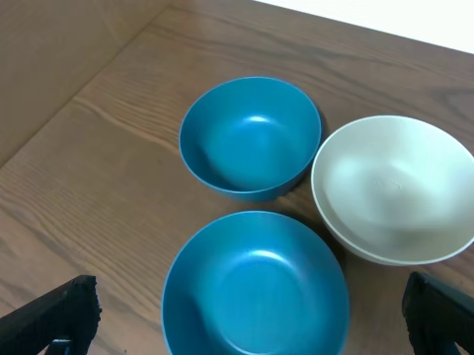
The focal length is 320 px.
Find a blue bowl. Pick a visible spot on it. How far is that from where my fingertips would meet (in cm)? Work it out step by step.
Where the fingertips would meet: at (241, 291), depth ~ 9.5 cm
Blue bowl: at (256, 301), depth ~ 33.9 cm
Ahead = object depth - fingertip depth = 33.9 - 9.5 = 24.4 cm
Right of the fingertips ~ 1.3 cm
Down from the fingertips ~ 9.6 cm
Distance = sqrt(ahead**2 + right**2 + down**2) = sqrt(24.4**2 + 1.3**2 + 9.6**2) = 26.3 cm
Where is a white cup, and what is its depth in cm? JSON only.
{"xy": [401, 193], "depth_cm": 38.2}
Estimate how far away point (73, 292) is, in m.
0.083
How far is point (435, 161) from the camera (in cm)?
35.7
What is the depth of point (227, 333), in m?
0.327
